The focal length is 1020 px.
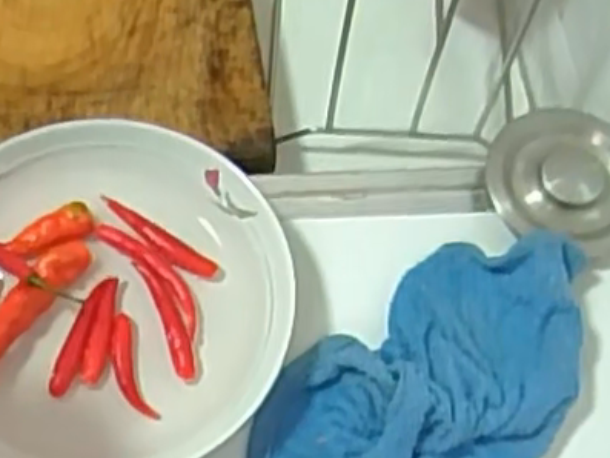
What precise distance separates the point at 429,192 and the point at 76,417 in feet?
0.699

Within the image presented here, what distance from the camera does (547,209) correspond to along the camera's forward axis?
20.76 inches

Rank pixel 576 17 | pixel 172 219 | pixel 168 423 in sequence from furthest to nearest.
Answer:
pixel 576 17 > pixel 172 219 > pixel 168 423

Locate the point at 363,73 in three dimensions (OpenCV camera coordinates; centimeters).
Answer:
(4.5, -12.3, 80.0)

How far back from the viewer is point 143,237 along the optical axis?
1.606 feet

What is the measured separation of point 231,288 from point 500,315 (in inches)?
5.01

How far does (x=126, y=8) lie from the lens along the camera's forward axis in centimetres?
63.3

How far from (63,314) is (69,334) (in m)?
0.011

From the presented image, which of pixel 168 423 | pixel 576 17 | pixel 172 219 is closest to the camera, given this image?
pixel 168 423

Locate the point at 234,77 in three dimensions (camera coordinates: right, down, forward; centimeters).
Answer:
(-4.3, -9.3, 61.8)

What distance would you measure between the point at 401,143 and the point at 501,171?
0.111 m

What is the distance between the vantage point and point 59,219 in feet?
1.568

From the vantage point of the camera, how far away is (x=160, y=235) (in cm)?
48.9

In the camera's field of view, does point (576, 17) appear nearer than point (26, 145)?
No

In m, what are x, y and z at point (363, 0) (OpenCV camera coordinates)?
(0.042, -0.167, 0.745)

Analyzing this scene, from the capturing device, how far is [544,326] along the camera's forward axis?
480mm

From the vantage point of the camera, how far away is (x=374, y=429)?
0.462 m

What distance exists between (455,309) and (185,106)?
220mm

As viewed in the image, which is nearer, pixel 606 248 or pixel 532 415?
pixel 532 415

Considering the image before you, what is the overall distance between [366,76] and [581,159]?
0.304 meters

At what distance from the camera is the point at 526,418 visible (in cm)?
46.8

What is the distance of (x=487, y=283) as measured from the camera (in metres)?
0.494

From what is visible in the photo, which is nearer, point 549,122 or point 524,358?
point 524,358
